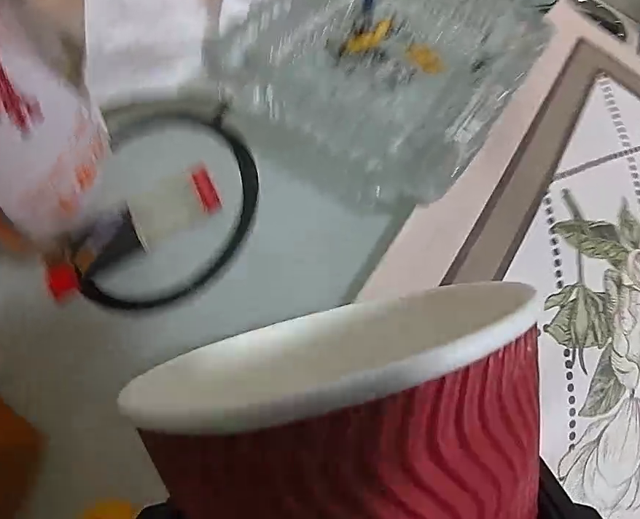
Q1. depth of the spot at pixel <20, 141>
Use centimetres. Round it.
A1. 13 centimetres.

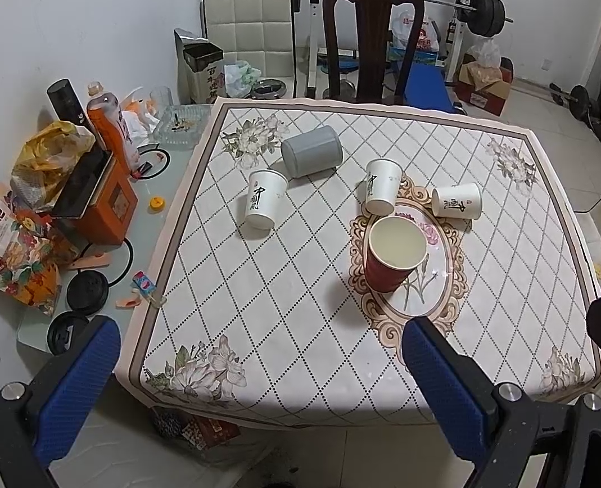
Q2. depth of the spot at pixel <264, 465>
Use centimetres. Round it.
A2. 94 centimetres.

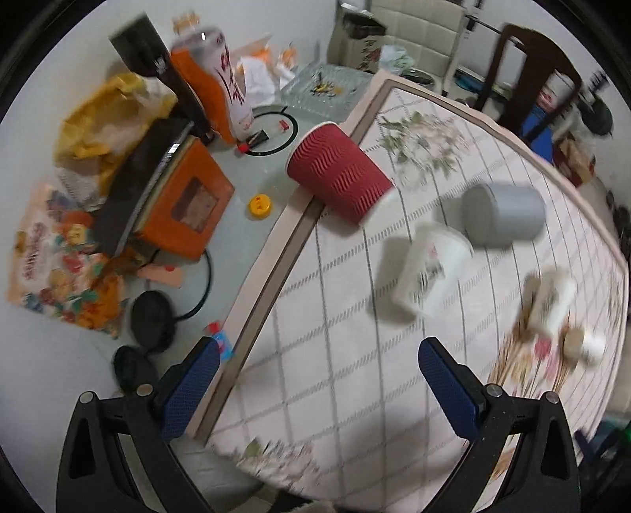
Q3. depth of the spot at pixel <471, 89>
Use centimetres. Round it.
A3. 123 centimetres.

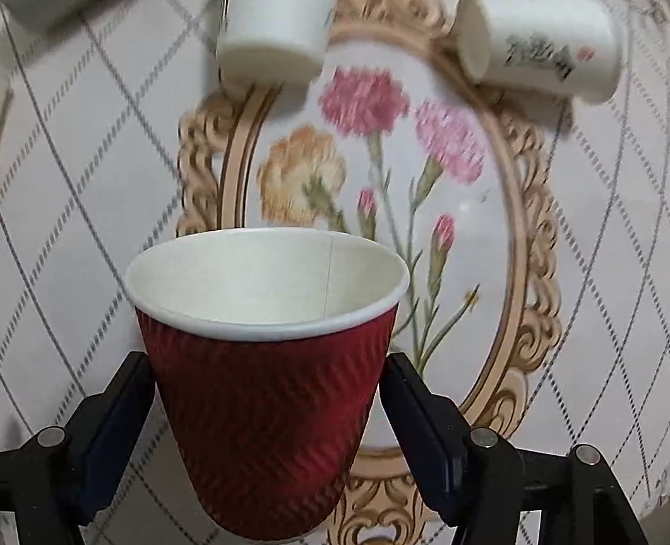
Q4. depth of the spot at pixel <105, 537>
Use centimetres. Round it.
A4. 18 centimetres.

